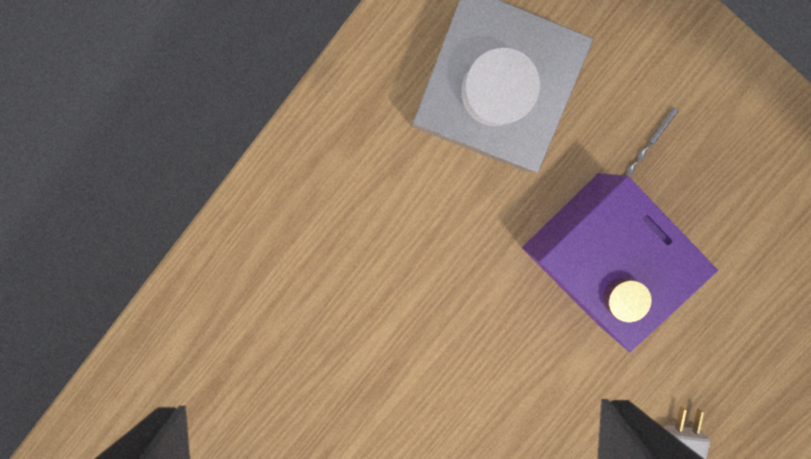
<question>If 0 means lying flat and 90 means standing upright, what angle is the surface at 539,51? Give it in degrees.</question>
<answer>0</answer>
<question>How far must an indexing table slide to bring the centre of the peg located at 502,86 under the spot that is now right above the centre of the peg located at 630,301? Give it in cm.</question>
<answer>14.9</answer>
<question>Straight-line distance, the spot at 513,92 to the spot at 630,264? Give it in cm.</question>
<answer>12.9</answer>
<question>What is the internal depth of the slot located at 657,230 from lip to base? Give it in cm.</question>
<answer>0.5</answer>
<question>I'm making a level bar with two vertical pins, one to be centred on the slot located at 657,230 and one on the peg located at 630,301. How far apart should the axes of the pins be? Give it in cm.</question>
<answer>4.6</answer>
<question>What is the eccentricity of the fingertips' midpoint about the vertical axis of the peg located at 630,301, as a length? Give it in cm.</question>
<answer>14.0</answer>
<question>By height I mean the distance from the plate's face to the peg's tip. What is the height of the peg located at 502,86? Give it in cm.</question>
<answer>2.5</answer>
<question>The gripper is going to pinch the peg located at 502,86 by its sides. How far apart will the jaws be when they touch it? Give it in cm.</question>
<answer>4.2</answer>
